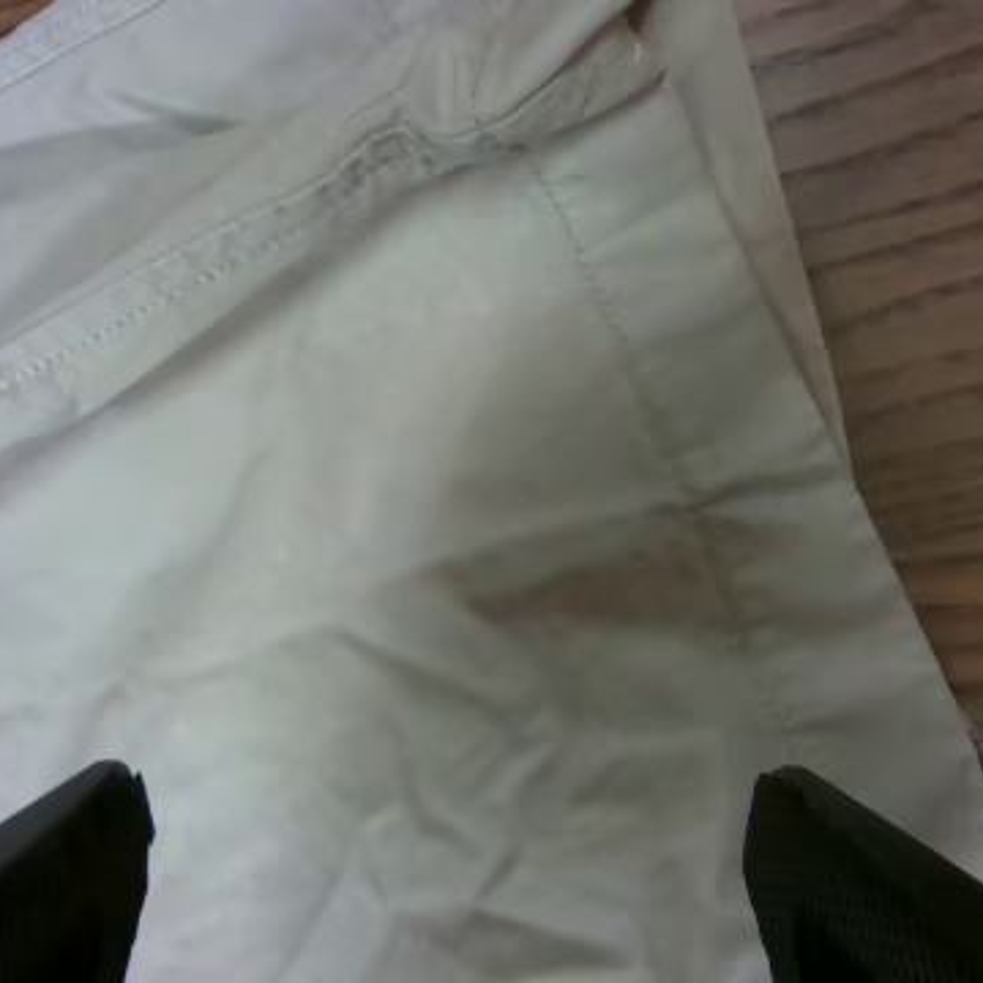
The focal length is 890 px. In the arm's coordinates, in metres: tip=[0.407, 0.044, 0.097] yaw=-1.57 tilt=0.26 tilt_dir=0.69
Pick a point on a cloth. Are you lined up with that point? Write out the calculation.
Cloth: at (208, 413)
Spot straight below the gripper: (524, 545)
Offset right in the picture ≈ -0.074 m
Offset up in the picture ≈ 0.026 m
Picture right, in the arm's axes = (cos(yaw), sin(yaw)) = (cos(-1.57), sin(-1.57)) = (0.001, -1.000)
Picture up, in the arm's axes = (-sin(yaw), cos(yaw)) = (1.000, 0.001)
Move = offset right × picture right + offset up × picture up = -0.074 × (0.001, -1.000) + 0.026 × (1.000, 0.001) = (0.026, 0.074) m
Target = tip + move = (0.407, 0.044) + (0.026, 0.074) = (0.433, 0.118) m
Length of the move = √(0.026² + 0.074²) = 0.078 m
Lined up (within 0.02 m)? 0.078 ≥ 0.02, so no
